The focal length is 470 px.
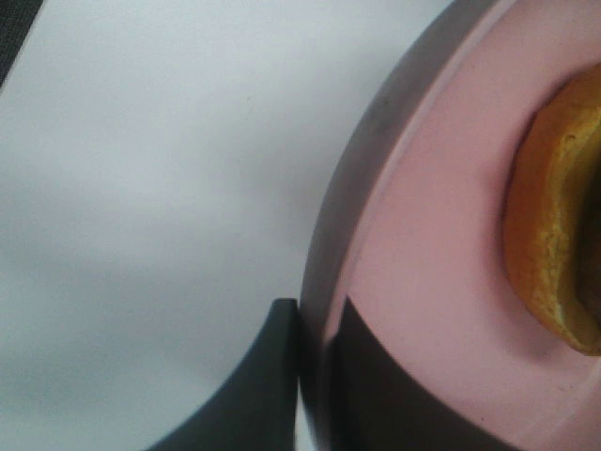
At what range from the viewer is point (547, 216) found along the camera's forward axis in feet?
0.43

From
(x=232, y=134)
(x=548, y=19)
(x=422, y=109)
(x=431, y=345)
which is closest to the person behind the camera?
(x=422, y=109)

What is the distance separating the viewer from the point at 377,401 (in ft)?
0.24

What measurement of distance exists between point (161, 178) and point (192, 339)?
8.7cm

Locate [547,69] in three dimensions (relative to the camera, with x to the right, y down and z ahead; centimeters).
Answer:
(6.5, -3.7, 12.4)

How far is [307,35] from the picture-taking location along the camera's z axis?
0.701 ft

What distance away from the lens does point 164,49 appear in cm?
19.2

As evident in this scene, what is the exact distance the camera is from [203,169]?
214mm

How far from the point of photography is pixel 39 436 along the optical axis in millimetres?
221

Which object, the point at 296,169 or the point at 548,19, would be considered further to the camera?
the point at 296,169

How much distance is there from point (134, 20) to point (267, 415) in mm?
166

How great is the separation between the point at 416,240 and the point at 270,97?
11.5 centimetres

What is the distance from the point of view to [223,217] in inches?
8.87

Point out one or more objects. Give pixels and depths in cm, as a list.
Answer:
- plate [441, 236]: 13.2 cm

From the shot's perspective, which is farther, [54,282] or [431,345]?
[54,282]

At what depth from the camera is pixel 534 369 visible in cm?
15.8

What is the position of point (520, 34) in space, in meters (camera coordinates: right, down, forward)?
(0.053, -0.042, 0.114)
